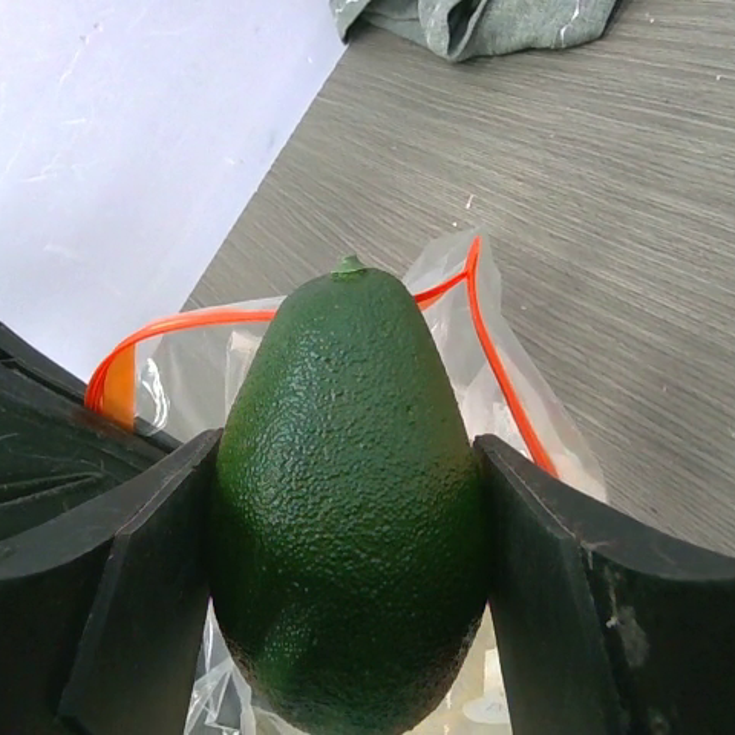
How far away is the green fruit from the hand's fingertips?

48 mm

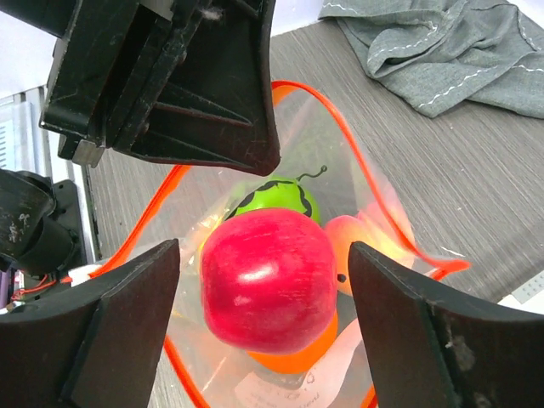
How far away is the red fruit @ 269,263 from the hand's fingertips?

10 mm

